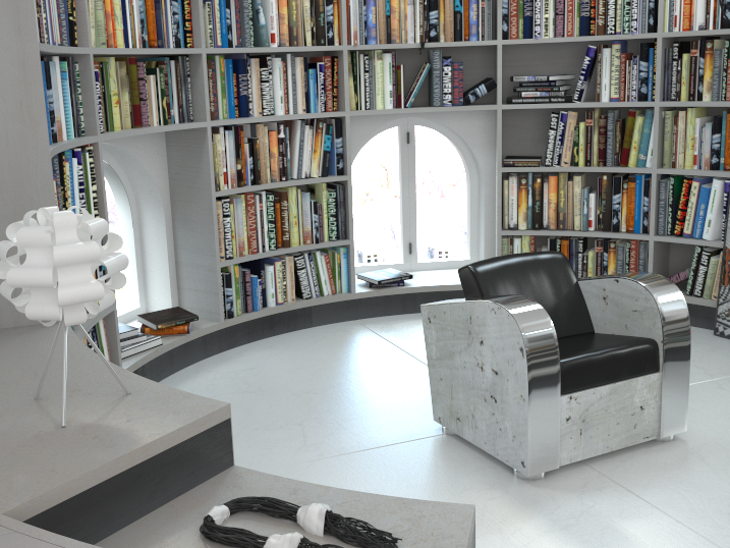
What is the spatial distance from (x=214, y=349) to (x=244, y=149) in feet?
3.74

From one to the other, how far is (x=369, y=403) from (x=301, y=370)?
2.02 feet

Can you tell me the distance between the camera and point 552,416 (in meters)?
3.36

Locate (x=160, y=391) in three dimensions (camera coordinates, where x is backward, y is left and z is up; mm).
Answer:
(-2446, 558, -320)

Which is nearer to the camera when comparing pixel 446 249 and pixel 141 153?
pixel 141 153

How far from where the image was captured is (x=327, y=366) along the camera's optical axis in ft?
15.6

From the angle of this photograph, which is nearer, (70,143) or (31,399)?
(31,399)

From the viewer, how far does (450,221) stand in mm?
33079

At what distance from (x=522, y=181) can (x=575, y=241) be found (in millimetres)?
494

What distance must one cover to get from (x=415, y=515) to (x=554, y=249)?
3770 millimetres

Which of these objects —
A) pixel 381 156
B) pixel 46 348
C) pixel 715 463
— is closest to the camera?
pixel 46 348

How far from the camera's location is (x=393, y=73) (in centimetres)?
545

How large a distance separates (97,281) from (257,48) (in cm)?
303

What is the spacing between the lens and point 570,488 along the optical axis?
3.33 meters

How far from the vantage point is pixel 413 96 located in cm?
547

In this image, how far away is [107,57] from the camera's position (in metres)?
4.19

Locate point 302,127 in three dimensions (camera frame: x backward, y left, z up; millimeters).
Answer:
(-5251, 363, 852)

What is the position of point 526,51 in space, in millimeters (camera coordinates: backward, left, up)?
(-5667, -1010, 1390)

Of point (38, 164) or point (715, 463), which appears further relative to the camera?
point (715, 463)

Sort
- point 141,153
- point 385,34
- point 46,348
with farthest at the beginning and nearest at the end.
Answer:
point 385,34, point 141,153, point 46,348

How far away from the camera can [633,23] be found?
5129 millimetres

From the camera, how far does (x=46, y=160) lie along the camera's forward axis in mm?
3056

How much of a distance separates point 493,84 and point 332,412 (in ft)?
7.96
